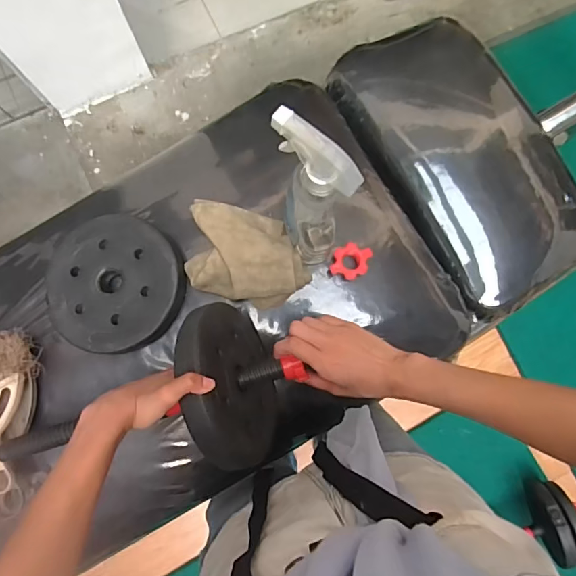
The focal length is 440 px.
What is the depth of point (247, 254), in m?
0.51
